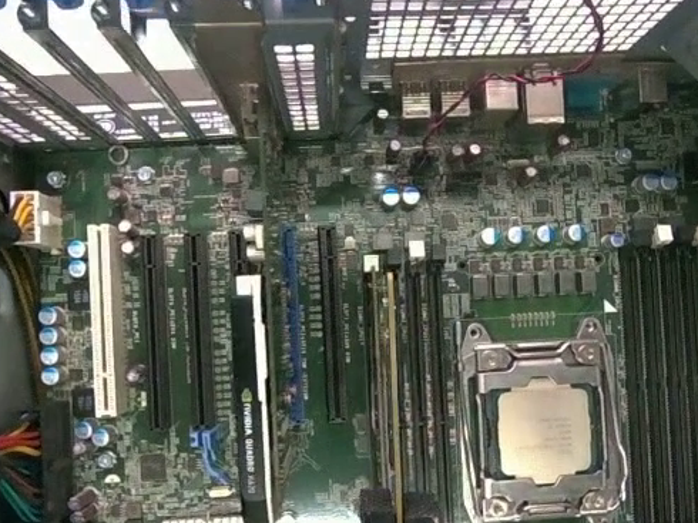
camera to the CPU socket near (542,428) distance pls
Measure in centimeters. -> 26 cm
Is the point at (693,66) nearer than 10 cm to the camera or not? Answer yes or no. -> no
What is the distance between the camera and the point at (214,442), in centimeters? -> 25 cm
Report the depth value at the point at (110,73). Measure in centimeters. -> 20 cm
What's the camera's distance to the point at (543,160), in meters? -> 0.27 m
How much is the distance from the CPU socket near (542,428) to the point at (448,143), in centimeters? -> 14 cm
